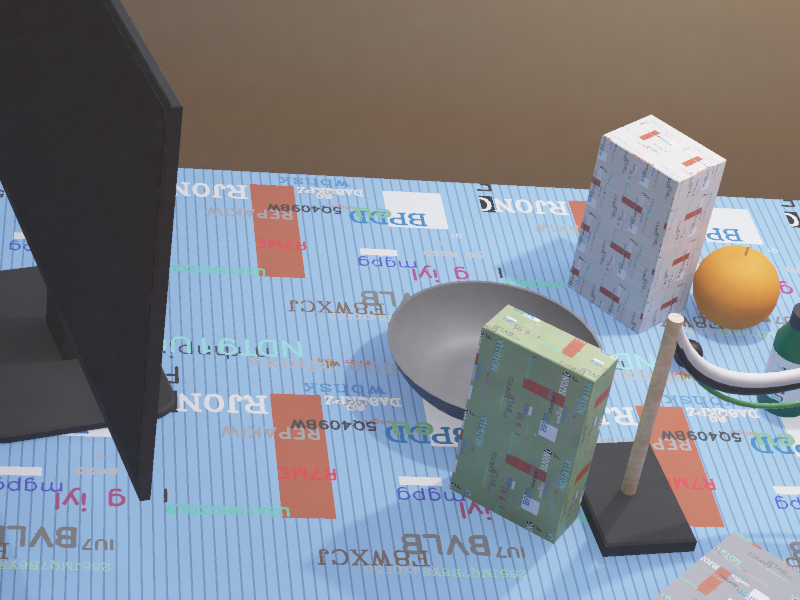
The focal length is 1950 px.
What's the depth to the box near column 531, row 422? No need to be exact. -> 5 ft
Please tell me whether the spot at pixel column 73, row 429 or the spot at pixel column 479, row 231 is farther from the camera. -> the spot at pixel column 479, row 231
Who is nearer to the camera, the spot at pixel column 667, row 470 or the spot at pixel column 740, row 191? -> the spot at pixel column 667, row 470
Looking at this photo, what's the depth of the spot at pixel column 778, row 344? No need to be exact. -> 6 ft
How far away does the spot at pixel column 203, row 116 sit from the point where this was shot? No need to be exact. -> 7 ft
Under 2 ft from the camera, the spot at pixel column 790, row 363? Return a boolean. -> false
What is the distance between the box near column 531, row 422 and the spot at pixel column 778, row 344, measured point to point? No need to be exact. -> 1 ft
